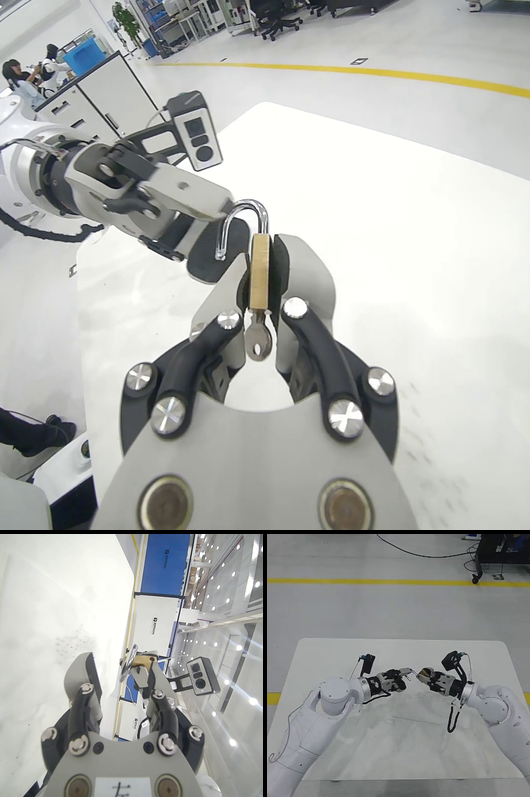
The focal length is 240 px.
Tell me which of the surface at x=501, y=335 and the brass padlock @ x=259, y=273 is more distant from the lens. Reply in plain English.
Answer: The more distant is the surface at x=501, y=335.
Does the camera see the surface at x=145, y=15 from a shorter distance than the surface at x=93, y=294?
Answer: No.
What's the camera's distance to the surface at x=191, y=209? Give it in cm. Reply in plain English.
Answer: The depth is 14.8 cm.
